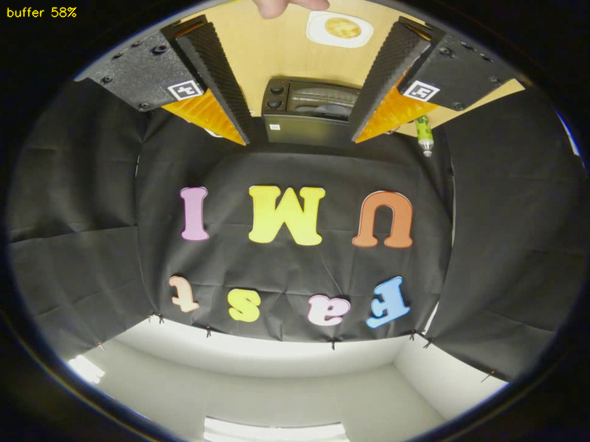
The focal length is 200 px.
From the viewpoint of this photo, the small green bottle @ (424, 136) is 21.4 inches away.
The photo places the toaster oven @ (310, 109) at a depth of 17.5 inches.
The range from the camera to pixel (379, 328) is 40.9 inches.
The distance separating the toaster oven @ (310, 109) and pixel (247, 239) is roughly 28.7 inches.
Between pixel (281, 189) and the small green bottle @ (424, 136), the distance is 25.5 inches.
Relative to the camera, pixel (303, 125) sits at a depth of 19.6 inches.
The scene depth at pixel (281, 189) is 34.8 inches.
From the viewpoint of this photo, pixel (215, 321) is 43.2 inches away.
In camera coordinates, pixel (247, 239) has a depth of 38.1 inches.
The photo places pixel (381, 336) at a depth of 41.4 inches.
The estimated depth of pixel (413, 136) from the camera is 31.5 inches.
